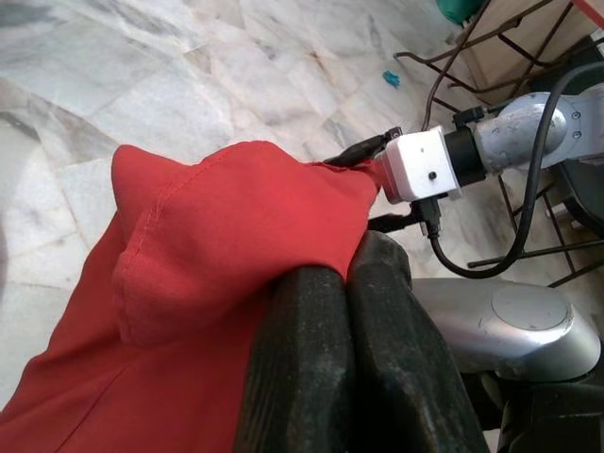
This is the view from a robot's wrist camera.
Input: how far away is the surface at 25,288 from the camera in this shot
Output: about 28.2 inches
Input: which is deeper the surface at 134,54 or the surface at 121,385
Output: the surface at 134,54
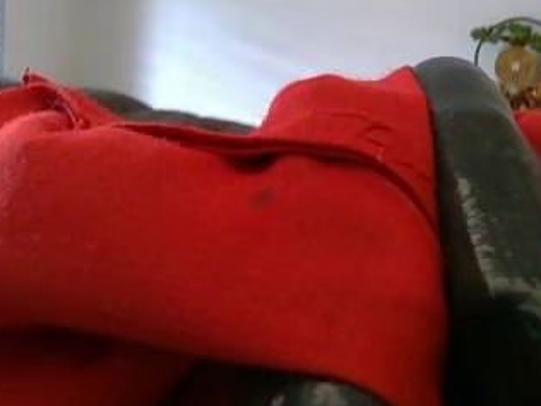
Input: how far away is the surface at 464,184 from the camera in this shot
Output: about 2.4 inches
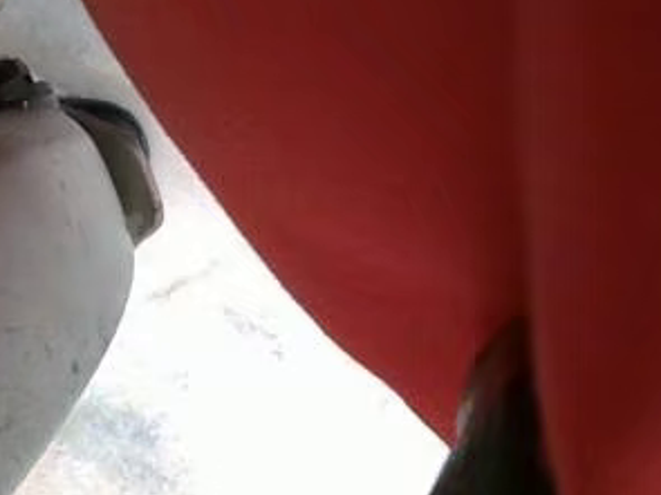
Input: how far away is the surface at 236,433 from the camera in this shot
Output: about 26.1 inches
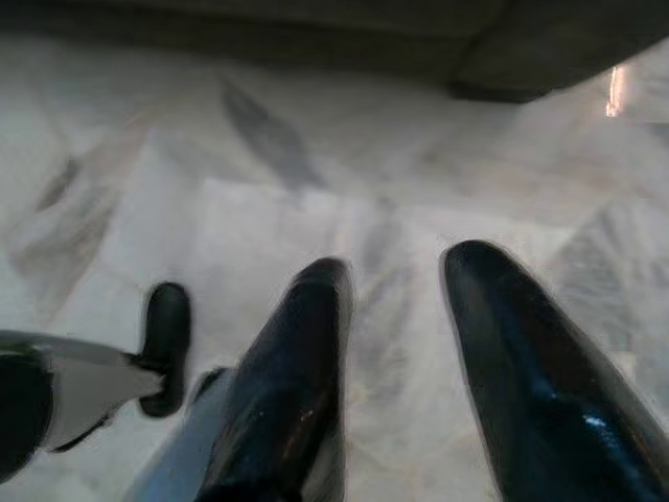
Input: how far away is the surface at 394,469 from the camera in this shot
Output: about 24.1 inches
